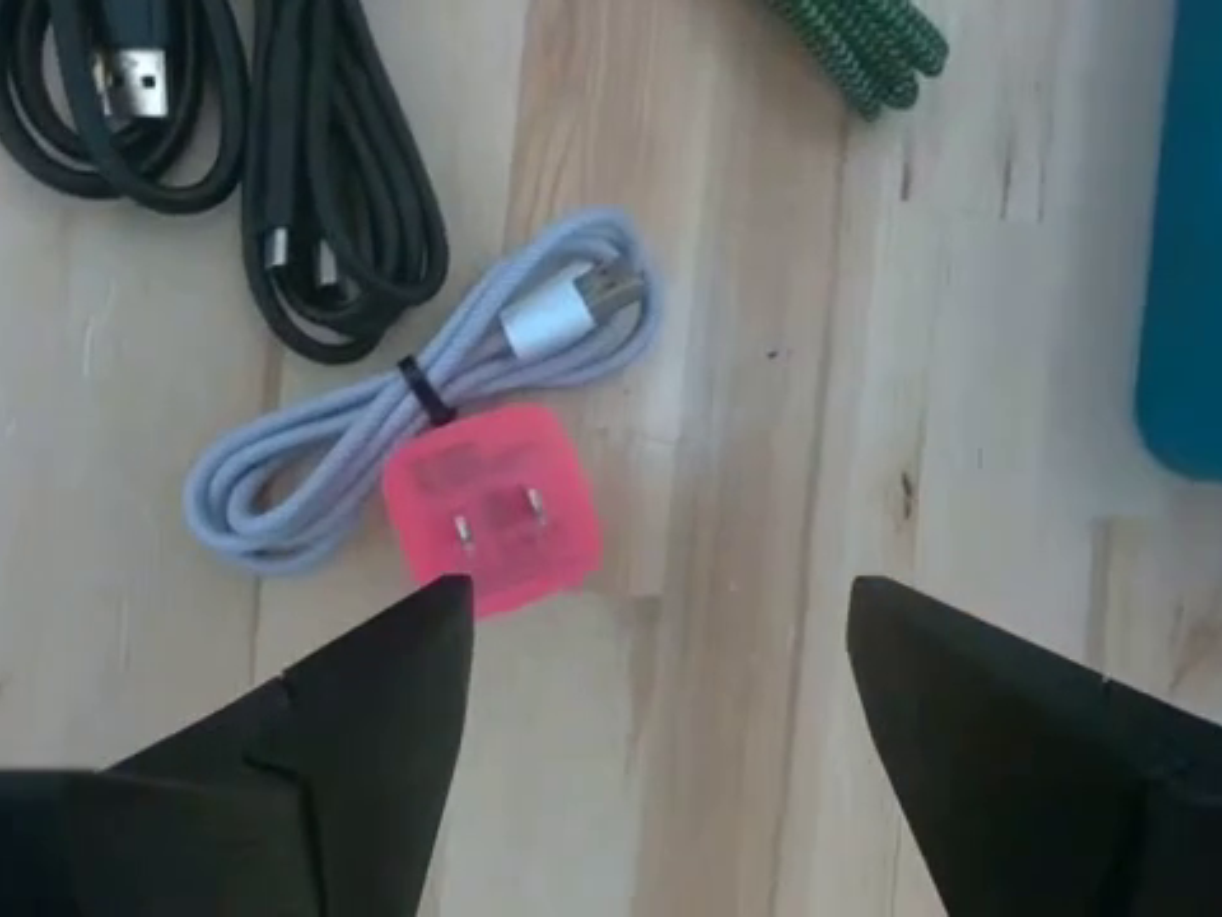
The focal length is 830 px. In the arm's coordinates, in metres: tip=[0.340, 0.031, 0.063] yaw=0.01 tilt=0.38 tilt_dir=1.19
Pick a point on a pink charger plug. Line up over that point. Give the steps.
Pink charger plug: pixel (487, 518)
Going straight down, the gripper lands at: (610, 565)
Offset right in the picture ≈ -0.022 m
Offset up in the picture ≈ 0.008 m
Picture right, in the arm's axes = (cos(yaw), sin(yaw)) = (cos(0.01), sin(0.01)) = (1.000, 0.010)
Picture up, in the arm's axes = (-sin(yaw), cos(yaw)) = (-0.010, 1.000)
Move = offset right × picture right + offset up × picture up = -0.022 × (1.000, 0.010) + 0.008 × (-0.010, 1.000) = (-0.022, 0.008) m
Goal = tip + move = (0.340, 0.031) + (-0.022, 0.008) = (0.318, 0.039) m
Length of the move = √((-0.022)² + 0.008²) = 0.023 m
Lined up before moving (within 0.02 m)? 0.023 ≥ 0.02, so no
